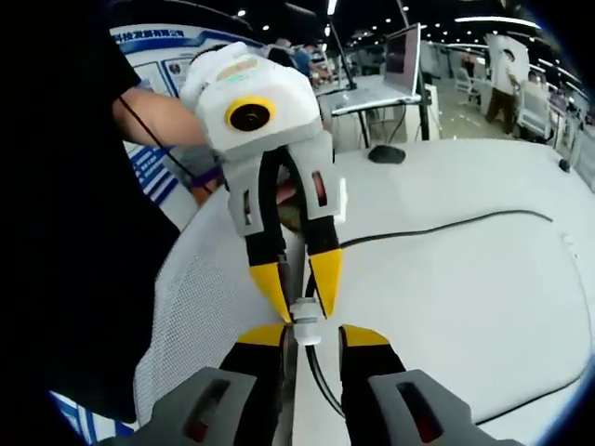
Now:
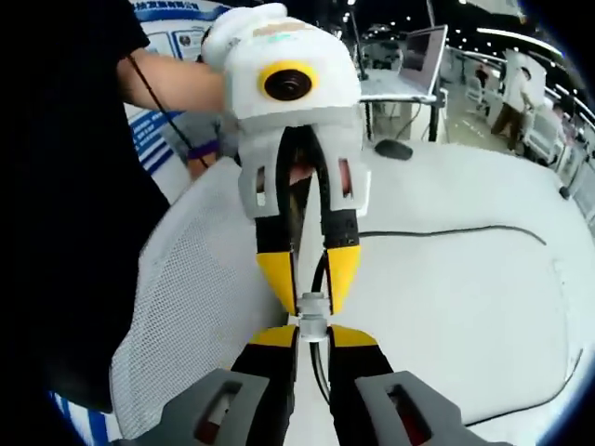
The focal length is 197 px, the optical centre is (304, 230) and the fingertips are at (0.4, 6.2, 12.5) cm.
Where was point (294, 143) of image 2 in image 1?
[275, 164]
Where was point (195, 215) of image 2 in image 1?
[204, 239]
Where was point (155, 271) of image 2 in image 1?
[171, 294]
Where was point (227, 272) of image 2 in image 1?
[239, 289]
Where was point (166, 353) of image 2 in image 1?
[186, 366]
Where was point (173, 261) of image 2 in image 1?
[187, 284]
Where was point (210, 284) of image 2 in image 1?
[225, 301]
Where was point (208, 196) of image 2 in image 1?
[213, 221]
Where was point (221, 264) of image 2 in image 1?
[233, 282]
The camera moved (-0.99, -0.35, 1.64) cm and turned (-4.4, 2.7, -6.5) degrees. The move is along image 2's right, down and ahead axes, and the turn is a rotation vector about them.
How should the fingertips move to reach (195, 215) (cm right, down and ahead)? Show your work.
In image 1: (204, 239)
Lens distortion: too large to triangulate
Estimated depth ≈ 22.5 cm
Right of the camera ≈ -14.0 cm
Down from the camera ≈ -2.0 cm
Offset = (right, down, depth) − fingertips = (-14.0, -2.0, 22.5) − (0.4, 6.2, 12.5) = (-14.4, -8.2, 10.0) cm
Between the fingers? no
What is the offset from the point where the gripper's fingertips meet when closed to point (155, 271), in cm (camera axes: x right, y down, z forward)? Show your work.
In image 1: (171, 294)
Lens distortion: too large to triangulate
Estimated depth ≈ 16.6 cm
Right of the camera ≈ -16.2 cm
Down from the camera ≈ 4.5 cm
Offset = (right, down, depth) − fingertips = (-16.2, 4.5, 16.6) − (0.4, 6.2, 12.5) = (-16.6, -1.7, 4.1) cm
Between the fingers? no
